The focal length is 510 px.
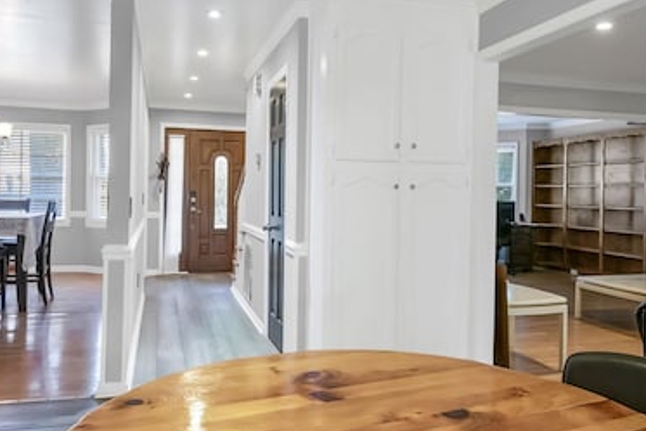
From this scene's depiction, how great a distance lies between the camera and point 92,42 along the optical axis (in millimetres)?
4326

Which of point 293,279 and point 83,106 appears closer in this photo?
point 293,279

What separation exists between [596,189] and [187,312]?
6.47m

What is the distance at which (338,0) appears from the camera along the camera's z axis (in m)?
3.02

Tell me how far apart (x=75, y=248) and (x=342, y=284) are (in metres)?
5.72

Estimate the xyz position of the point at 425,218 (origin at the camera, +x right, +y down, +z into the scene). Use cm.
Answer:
(64, 2, 325)

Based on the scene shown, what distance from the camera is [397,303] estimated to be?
10.5 ft

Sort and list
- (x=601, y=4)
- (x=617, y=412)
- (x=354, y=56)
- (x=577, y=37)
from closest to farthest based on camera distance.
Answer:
(x=617, y=412), (x=601, y=4), (x=354, y=56), (x=577, y=37)

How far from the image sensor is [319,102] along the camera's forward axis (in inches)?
122

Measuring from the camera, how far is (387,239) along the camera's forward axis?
3.19 meters

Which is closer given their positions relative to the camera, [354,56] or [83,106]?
[354,56]

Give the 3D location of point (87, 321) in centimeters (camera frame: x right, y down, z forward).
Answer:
(-217, 97, 466)

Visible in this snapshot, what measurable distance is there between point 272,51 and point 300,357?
3.35 metres

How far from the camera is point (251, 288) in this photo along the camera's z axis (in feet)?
16.3

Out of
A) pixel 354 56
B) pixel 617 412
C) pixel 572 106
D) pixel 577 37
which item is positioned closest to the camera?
pixel 617 412

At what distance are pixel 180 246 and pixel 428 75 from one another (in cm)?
511

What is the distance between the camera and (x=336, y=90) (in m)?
3.06

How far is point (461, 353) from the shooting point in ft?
11.0

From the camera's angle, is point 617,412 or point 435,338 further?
point 435,338

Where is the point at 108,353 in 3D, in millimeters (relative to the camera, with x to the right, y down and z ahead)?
(-1249, 800, 2950)

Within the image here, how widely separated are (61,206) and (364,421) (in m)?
7.47

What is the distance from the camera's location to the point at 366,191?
10.3 feet

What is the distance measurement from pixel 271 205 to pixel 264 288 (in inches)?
28.5
